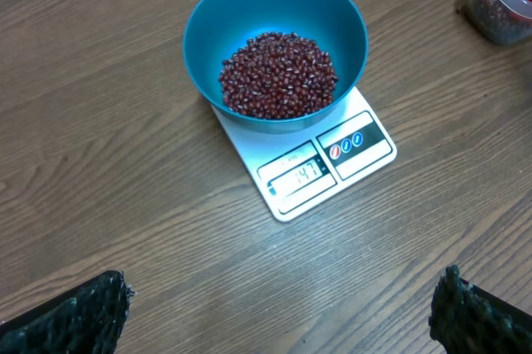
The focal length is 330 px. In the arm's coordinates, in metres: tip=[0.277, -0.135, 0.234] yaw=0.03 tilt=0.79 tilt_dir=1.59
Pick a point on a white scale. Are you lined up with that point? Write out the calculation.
White scale: at (305, 164)
Where the gripper would land if it went straight down: (283, 289)
Error right in the image ≈ 0.024 m
Error up in the image ≈ 0.125 m
Image right, in the arm's axes = (cos(yaw), sin(yaw)) = (cos(0.03), sin(0.03)) = (1.000, 0.030)
Image up, in the arm's axes = (-sin(yaw), cos(yaw)) = (-0.030, 1.000)
Move = error right * image right + error up * image up = 0.024 * (1.000, 0.030) + 0.125 * (-0.030, 1.000) = (0.020, 0.126) m
Target = tip + move = (0.277, -0.135) + (0.020, 0.126) = (0.297, -0.009) m
Length of the move = sqrt(0.020^2 + 0.126^2) = 0.128 m
Lined up (within 0.02 m)? 0.128 >= 0.02, so no
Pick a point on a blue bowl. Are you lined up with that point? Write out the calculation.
Blue bowl: at (232, 18)
Where the gripper would land if it went straight down: (283, 289)
Error right in the image ≈ -0.056 m
Error up in the image ≈ 0.269 m
Image right, in the arm's axes = (cos(yaw), sin(yaw)) = (cos(0.03), sin(0.03)) = (1.000, 0.030)
Image up, in the arm's axes = (-sin(yaw), cos(yaw)) = (-0.030, 1.000)
Move = error right * image right + error up * image up = -0.056 * (1.000, 0.030) + 0.269 * (-0.030, 1.000) = (-0.064, 0.267) m
Target = tip + move = (0.277, -0.135) + (-0.064, 0.267) = (0.213, 0.132) m
Length of the move = sqrt((-0.064)^2 + 0.267^2) = 0.275 m
Lined up (within 0.02 m)? 0.275 >= 0.02, so no
